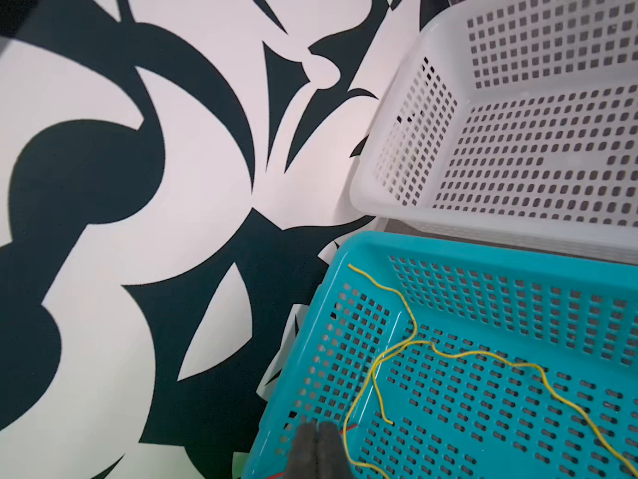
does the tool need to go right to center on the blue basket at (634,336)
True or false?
true
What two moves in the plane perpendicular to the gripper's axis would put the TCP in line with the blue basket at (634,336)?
The in-plane displacement from the gripper axis to the blue basket at (634,336) amounts to 20.5 centimetres to the right and 3.8 centimetres down.
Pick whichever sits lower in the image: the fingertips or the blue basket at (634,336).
In the image, the fingertips appear lower than the blue basket at (634,336).
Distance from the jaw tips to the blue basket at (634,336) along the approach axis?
Approximately 9.5 centimetres.
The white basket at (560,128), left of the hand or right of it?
Right, judging by the image.
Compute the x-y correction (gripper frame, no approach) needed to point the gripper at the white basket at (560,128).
It's 26.2 centimetres to the right and 6.3 centimetres up in the gripper's frame.
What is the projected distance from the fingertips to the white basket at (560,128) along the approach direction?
Approximately 29.1 centimetres.
